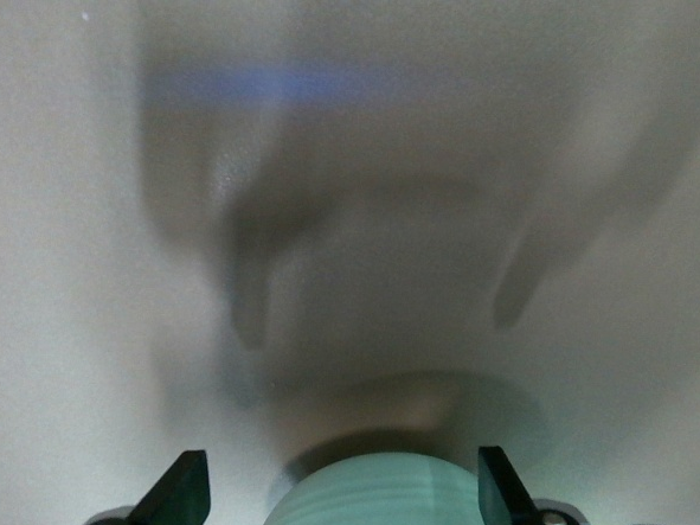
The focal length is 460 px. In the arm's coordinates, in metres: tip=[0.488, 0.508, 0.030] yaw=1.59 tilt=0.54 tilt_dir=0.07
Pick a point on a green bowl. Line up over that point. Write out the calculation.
Green bowl: pixel (392, 510)
Going straight down, the gripper lands at: (346, 388)
Offset right in the picture ≈ 0.017 m
Offset up in the picture ≈ -0.017 m
Picture right, in the arm's axes = (cos(yaw), sin(yaw)) = (cos(1.59), sin(1.59)) = (-0.019, 1.000)
Picture up, in the arm's axes = (-sin(yaw), cos(yaw)) = (-1.000, -0.019)
Move = offset right * picture right + offset up * picture up = 0.017 * (-0.019, 1.000) + (-0.017) * (-1.000, -0.019) = (0.017, 0.017) m
Target = tip + move = (0.488, 0.508) + (0.017, 0.017) = (0.505, 0.525) m
Distance to move = sqrt(0.017^2 + 0.017^2) = 0.024 m
Lined up already (within 0.02 m)? 0.024 >= 0.02, so no
